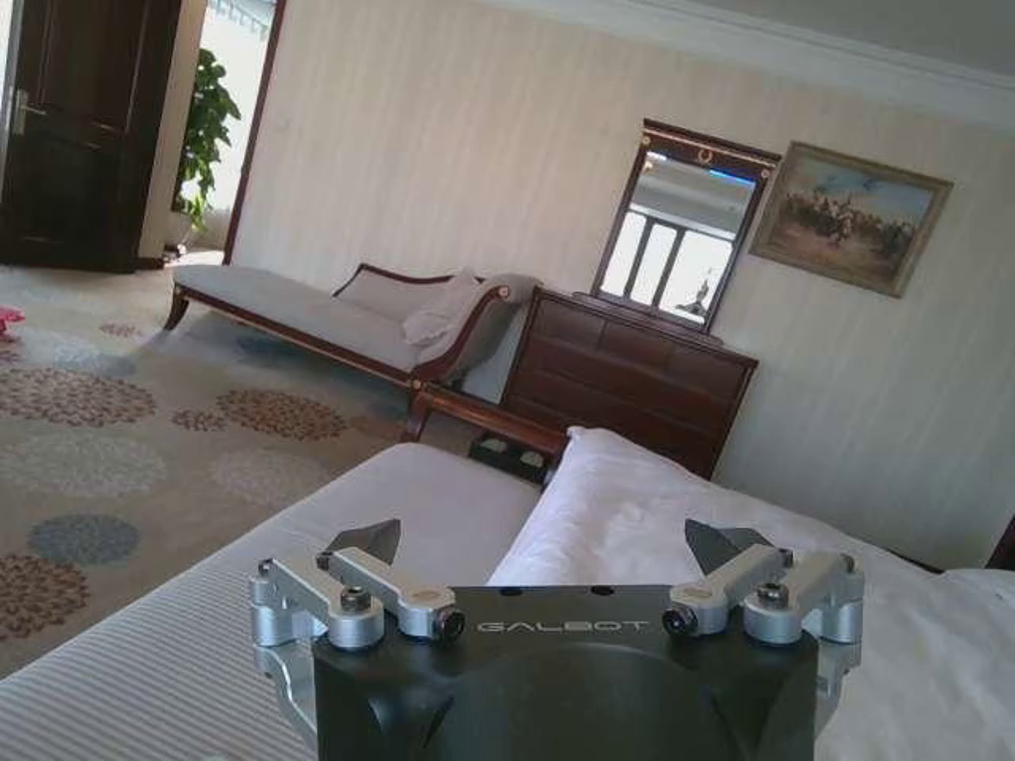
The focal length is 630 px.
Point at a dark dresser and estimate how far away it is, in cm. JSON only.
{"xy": [597, 365], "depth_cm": 319.5}
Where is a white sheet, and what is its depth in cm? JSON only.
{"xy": [928, 696], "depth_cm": 91.7}
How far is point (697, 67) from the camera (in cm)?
331.2
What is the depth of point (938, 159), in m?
3.12
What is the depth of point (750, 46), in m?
3.23
